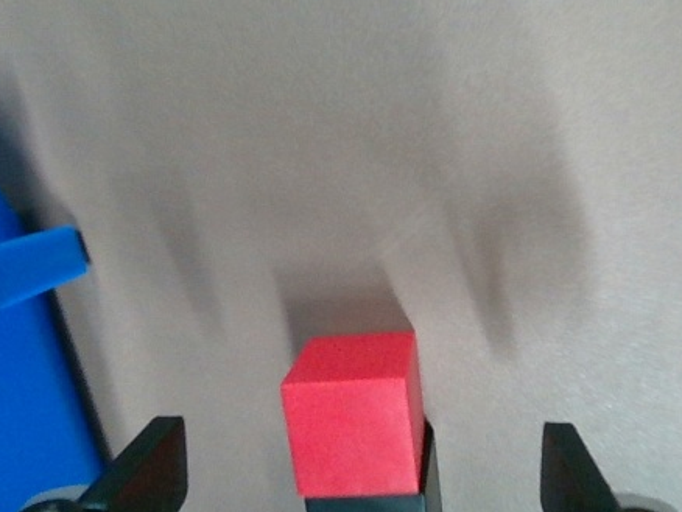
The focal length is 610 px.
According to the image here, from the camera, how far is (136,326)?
0.225 m

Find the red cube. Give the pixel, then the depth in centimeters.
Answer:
(352,411), 15.8 centimeters

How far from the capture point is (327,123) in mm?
197

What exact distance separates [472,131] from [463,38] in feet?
0.095

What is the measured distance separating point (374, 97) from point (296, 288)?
6.9 cm

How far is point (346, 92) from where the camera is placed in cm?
19.4

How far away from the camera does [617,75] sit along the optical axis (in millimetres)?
172

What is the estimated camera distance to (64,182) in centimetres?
22.0

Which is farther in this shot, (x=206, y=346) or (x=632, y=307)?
(x=206, y=346)

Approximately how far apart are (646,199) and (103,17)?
0.610ft

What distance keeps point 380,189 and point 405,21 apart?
0.054 metres

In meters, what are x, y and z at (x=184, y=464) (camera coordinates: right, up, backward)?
(-0.039, -0.052, -0.159)

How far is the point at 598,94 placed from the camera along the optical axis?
0.174 m

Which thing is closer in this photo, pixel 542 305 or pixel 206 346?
pixel 542 305

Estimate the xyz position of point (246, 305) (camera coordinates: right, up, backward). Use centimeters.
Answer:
(-3.2, -1.7, -21.4)

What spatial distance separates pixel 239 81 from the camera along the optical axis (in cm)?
20.2

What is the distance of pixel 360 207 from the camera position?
0.199m
